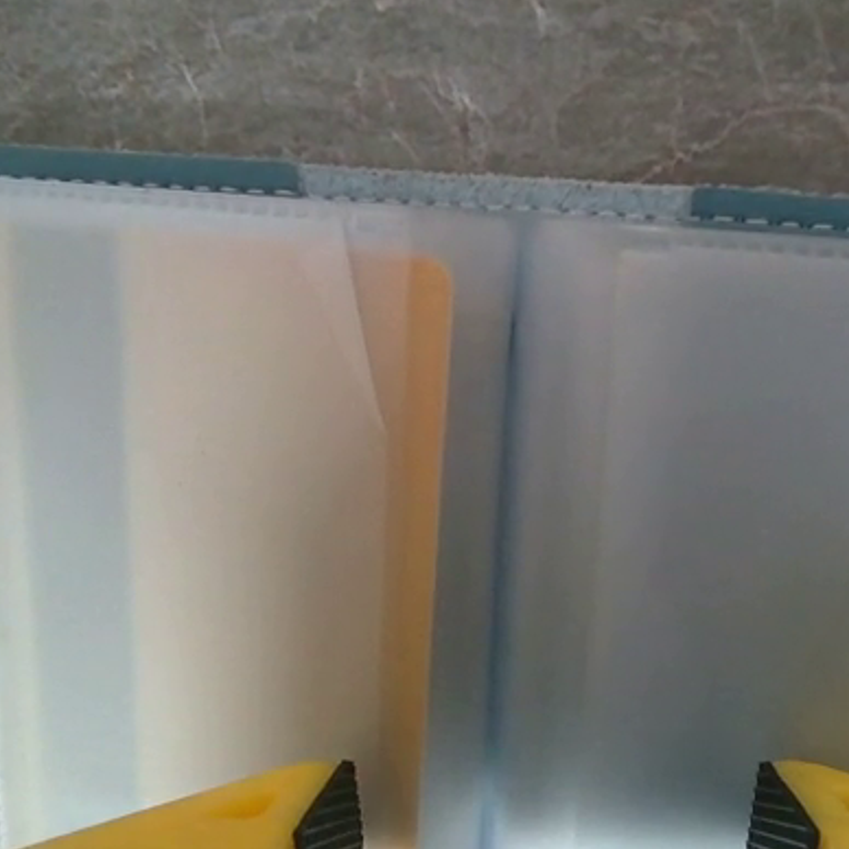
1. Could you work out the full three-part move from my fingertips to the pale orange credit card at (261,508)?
3.2 cm to the left, 2.9 cm up and 1.3 cm forward in the gripper frame.
